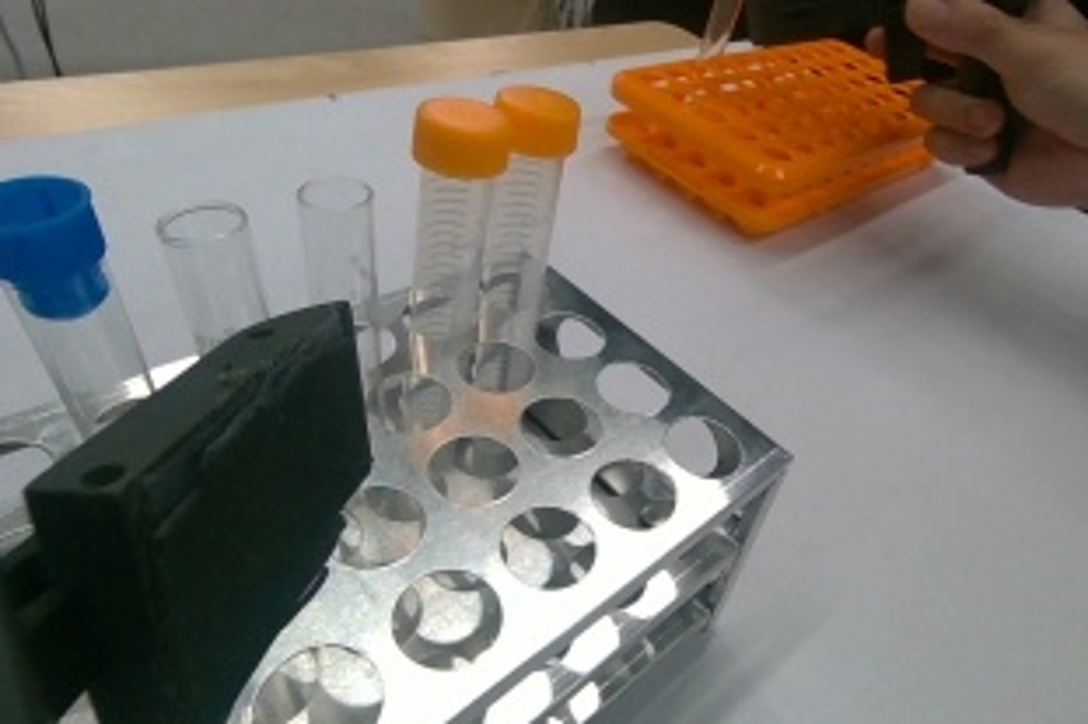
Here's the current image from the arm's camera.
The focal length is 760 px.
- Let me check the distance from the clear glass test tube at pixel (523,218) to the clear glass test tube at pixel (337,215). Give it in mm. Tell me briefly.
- Just about 45 mm.
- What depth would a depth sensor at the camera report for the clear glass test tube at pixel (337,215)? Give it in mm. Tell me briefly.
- Looks like 156 mm.
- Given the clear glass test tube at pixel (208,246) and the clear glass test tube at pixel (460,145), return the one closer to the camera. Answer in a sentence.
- That would be the clear glass test tube at pixel (208,246).
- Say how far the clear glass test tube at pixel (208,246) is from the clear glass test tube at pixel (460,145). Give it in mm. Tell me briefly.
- roughly 51 mm
